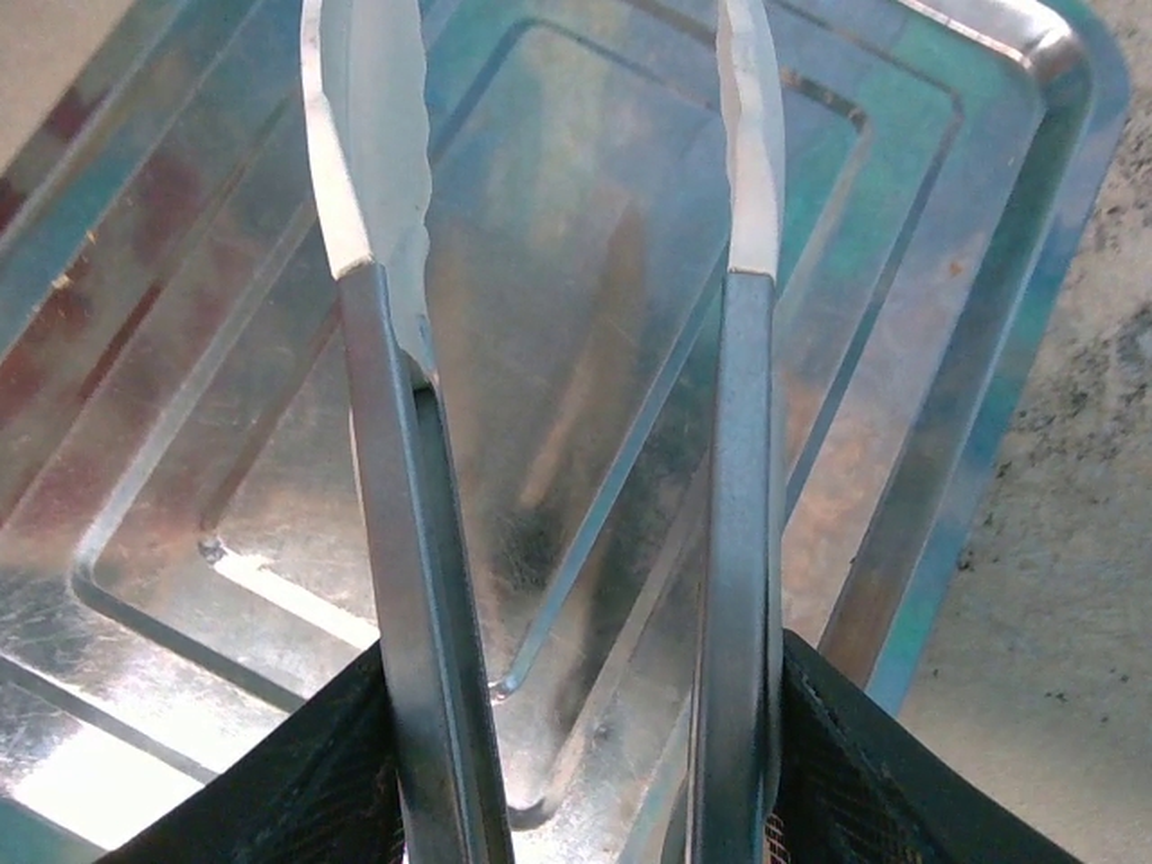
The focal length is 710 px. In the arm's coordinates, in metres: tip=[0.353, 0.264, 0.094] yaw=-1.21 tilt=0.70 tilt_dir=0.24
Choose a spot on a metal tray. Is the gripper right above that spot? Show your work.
Metal tray: at (186, 584)
Going straight down, the gripper lands at: (556, 626)
Offset right in the picture ~ -0.091 m
Offset up in the picture ~ 0.011 m
Picture right, in the arm's axes = (cos(yaw), sin(yaw)) = (cos(-1.21), sin(-1.21)) = (0.353, -0.936)
Picture up, in the arm's axes = (-sin(yaw), cos(yaw)) = (0.936, 0.353)
Move = offset right * picture right + offset up * picture up = -0.091 * (0.353, -0.936) + 0.011 * (0.936, 0.353) = (-0.022, 0.089) m
Target = tip + move = (0.353, 0.264) + (-0.022, 0.089) = (0.331, 0.353) m
Distance to move = sqrt((-0.022)**2 + 0.089**2) = 0.092 m
Lined up (within 0.02 m)? 0.092 >= 0.02, so no
